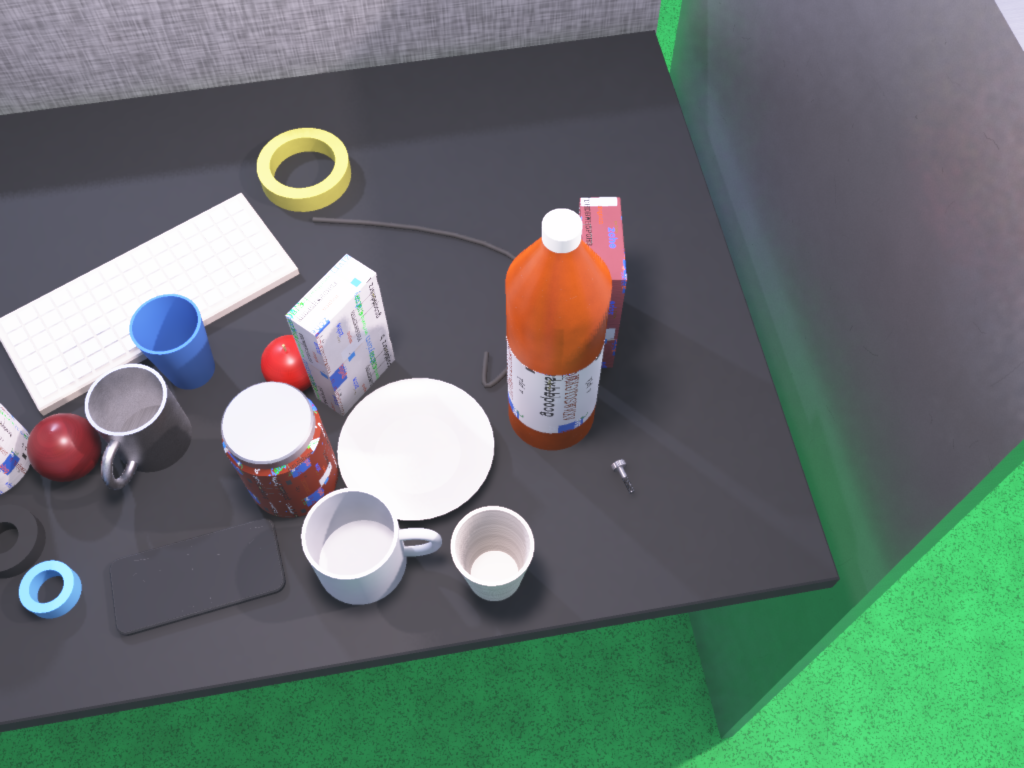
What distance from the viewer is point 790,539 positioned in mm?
973

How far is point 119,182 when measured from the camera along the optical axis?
1.189 m

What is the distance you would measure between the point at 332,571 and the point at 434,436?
0.549 ft

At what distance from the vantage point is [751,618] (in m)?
1.403

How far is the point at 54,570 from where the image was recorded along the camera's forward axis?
0.945m

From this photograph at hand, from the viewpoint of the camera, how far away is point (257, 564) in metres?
0.956

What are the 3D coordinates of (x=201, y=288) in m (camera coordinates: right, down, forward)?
(-0.335, -0.103, 1.096)

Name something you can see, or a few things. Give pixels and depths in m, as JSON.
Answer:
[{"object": "cup", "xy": [169, 332], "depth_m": 1.043}, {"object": "bottle", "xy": [555, 334], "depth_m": 0.823}]

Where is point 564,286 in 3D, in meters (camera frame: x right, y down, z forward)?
(0.041, -0.076, 0.794)

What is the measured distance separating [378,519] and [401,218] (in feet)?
1.216

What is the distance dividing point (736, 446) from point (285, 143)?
0.621m

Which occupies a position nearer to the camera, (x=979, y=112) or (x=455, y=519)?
(x=979, y=112)

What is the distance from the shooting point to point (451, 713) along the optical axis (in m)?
1.727

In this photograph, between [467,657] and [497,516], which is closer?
[497,516]

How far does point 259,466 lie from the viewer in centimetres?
88.3

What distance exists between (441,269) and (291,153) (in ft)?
0.811

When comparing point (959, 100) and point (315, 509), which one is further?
point (315, 509)

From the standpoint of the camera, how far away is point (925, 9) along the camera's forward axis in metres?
0.716
